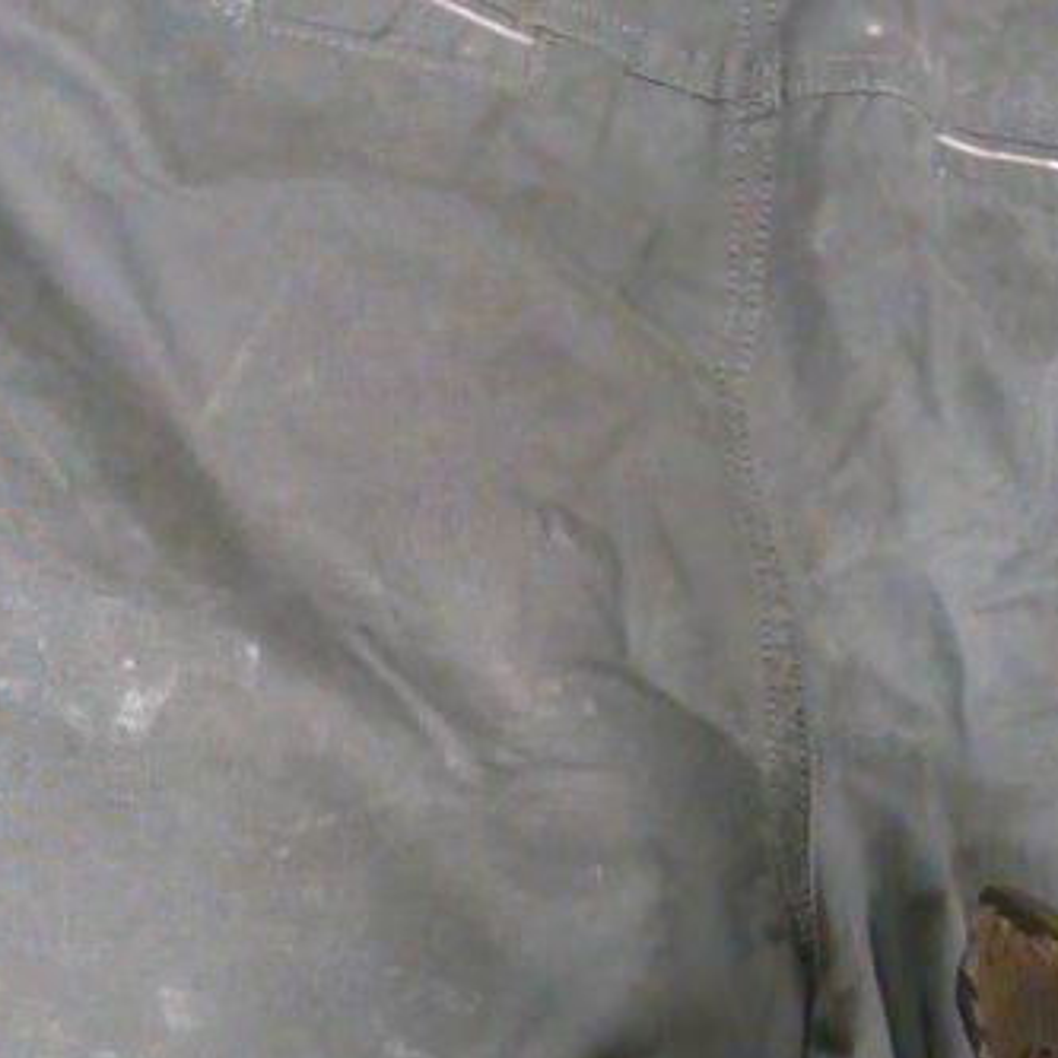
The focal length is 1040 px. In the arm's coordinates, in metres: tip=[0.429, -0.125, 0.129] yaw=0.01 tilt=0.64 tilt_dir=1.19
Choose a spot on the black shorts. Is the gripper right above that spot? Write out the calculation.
Black shorts: pixel (494, 503)
Going straight down, the gripper lands at: (294, 800)
Error right in the picture: about 0.046 m
Error up in the picture: about 0.071 m
Picture right, in the arm's axes = (cos(yaw), sin(yaw)) = (cos(0.01), sin(0.01)) = (1.000, 0.010)
Picture up, in the arm's axes = (-sin(yaw), cos(yaw)) = (-0.010, 1.000)
Move = error right * picture right + error up * picture up = 0.046 * (1.000, 0.010) + 0.071 * (-0.010, 1.000) = (0.045, 0.071) m
Target = tip + move = (0.429, -0.125) + (0.045, 0.071) = (0.474, -0.054) m
Distance to move = sqrt(0.045^2 + 0.071^2) = 0.084 m
Lined up (within 0.02 m)? 0.084 >= 0.02, so no
